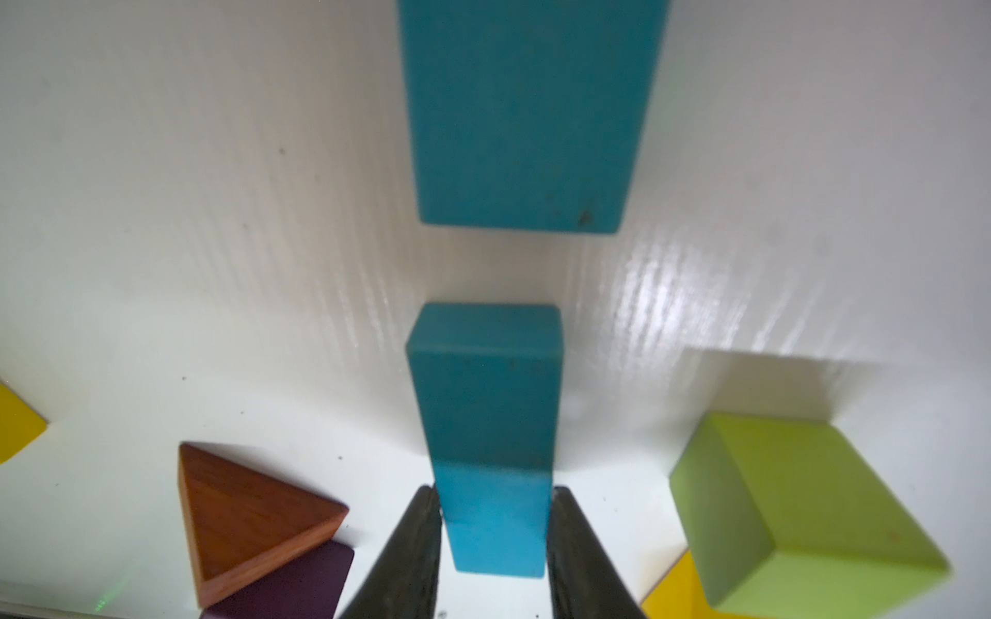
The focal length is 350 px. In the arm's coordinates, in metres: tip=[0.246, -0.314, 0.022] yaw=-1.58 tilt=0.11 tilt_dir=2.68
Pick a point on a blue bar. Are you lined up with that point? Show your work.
Blue bar: at (485, 386)
Going straight down, the gripper lands at: (494, 504)
Error right in the picture ~ -0.001 m
Error up in the picture ~ 0.045 m
Picture right, in the arm's axes = (cos(yaw), sin(yaw)) = (cos(-1.58), sin(-1.58)) = (-0.009, -1.000)
Picture up, in the arm's axes = (-sin(yaw), cos(yaw)) = (1.000, -0.009)
Move = error right * picture right + error up * picture up = -0.001 * (-0.009, -1.000) + 0.045 * (1.000, -0.009) = (0.045, 0.001) m
New position = tip + move = (0.246, -0.314) + (0.045, 0.001) = (0.291, -0.313) m
Distance to move = sqrt(0.045**2 + 0.001**2) = 0.045 m
Lined up (within 0.02 m)? 0.045 >= 0.02, so no
